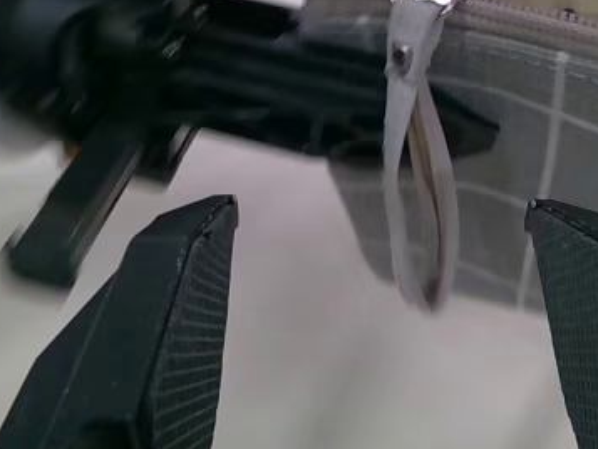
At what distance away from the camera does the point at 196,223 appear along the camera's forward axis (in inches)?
3.31

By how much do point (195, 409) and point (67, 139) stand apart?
0.095 m

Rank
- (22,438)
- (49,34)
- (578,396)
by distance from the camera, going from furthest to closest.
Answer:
(49,34) → (578,396) → (22,438)

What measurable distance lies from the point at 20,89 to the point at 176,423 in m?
0.094

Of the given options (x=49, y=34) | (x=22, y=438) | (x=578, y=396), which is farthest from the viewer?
(x=49, y=34)

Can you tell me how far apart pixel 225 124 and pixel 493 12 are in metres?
0.065

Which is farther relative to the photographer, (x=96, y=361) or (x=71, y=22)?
(x=71, y=22)

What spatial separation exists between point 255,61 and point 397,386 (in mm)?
119

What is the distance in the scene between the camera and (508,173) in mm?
160

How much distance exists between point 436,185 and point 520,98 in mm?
27

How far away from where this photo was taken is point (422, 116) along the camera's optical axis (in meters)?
0.139

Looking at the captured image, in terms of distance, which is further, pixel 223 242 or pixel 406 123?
pixel 406 123

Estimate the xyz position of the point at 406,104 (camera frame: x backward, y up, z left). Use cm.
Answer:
(-13.7, 2.5, -2.3)

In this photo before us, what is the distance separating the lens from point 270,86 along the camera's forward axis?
0.482 feet

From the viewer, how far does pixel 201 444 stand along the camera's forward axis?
0.254 feet

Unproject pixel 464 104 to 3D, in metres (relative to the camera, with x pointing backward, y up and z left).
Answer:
(-0.148, 0.027, -0.038)

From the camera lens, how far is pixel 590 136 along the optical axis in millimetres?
143

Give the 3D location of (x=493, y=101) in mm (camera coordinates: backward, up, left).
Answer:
(-145, 28, -44)

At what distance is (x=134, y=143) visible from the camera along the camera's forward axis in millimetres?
147

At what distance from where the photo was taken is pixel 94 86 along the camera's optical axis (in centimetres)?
14.2

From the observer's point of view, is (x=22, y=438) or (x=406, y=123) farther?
(x=406, y=123)

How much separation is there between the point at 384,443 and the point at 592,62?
13.1cm

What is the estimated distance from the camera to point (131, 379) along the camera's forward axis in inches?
2.45
